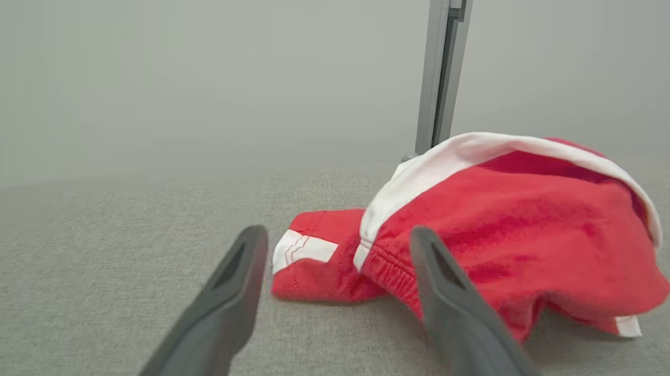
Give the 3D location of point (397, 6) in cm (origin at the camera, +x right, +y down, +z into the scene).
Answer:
(9.9, -28.3, 59.8)

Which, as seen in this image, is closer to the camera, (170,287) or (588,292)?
(588,292)

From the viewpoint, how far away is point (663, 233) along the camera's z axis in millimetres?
271

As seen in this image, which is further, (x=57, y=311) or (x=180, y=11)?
(x=180, y=11)

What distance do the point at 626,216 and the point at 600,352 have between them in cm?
7.5

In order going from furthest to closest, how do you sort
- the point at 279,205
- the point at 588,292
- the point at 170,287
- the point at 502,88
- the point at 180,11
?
1. the point at 502,88
2. the point at 180,11
3. the point at 279,205
4. the point at 170,287
5. the point at 588,292

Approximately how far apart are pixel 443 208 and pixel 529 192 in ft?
0.142

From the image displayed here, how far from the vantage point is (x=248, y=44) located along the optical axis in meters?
0.622

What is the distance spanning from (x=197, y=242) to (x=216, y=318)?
8.94 inches

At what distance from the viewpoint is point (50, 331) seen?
0.217 m

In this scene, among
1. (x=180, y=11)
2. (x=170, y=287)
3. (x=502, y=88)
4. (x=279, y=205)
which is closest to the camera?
(x=170, y=287)

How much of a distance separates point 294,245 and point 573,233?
15.9 centimetres

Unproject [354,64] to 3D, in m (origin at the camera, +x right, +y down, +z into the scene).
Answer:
(0.034, -0.206, 0.636)

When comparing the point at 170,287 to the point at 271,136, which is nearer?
the point at 170,287

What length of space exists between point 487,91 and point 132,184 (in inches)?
22.56

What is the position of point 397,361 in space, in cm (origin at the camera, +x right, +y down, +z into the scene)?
(3.3, 9.0, 18.9)

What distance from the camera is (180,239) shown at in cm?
29.1

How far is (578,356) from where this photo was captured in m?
0.185

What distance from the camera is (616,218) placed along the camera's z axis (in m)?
0.169

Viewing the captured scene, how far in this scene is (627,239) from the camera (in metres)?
0.165

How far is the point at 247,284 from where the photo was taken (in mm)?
84

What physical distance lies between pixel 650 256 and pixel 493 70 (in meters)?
0.549

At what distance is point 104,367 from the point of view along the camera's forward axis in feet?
0.638
